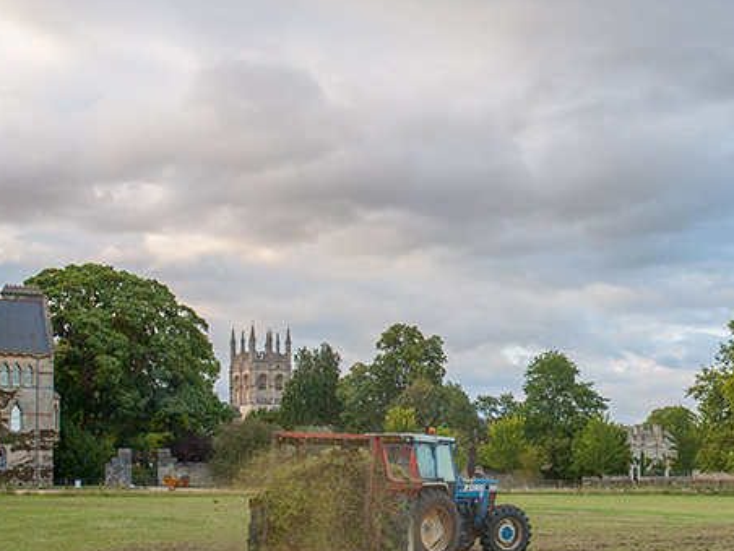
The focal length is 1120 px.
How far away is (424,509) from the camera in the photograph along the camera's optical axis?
1787 centimetres

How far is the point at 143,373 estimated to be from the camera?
7454 centimetres

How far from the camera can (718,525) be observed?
29.4m

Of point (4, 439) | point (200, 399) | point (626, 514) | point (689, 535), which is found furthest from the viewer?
point (200, 399)

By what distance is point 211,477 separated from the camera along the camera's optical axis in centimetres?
7340

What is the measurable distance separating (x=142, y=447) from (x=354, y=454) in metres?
60.4

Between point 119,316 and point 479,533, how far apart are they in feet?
188

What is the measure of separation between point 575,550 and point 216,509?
61.1ft

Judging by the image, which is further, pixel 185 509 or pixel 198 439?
pixel 198 439

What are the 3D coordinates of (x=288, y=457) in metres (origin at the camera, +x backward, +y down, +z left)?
(-15.93, 2.53, 1.06)

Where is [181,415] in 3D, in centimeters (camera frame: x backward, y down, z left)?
(-7491, 902, 1173)

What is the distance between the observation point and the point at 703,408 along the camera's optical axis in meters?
71.0

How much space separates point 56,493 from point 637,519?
27.5 meters

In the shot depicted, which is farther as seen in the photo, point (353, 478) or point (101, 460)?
point (101, 460)

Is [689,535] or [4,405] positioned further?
[4,405]

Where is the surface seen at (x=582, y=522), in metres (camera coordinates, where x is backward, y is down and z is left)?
(-31.51, 7.10, -6.14)

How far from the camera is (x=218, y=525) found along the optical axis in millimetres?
29320

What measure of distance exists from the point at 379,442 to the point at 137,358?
60.2 metres

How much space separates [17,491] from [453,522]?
3727 centimetres

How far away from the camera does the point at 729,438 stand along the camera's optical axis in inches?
2566

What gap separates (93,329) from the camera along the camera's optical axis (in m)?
72.5

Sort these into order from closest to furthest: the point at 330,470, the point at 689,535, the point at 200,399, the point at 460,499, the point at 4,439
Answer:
the point at 330,470 < the point at 460,499 < the point at 689,535 < the point at 4,439 < the point at 200,399

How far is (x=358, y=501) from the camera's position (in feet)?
49.7
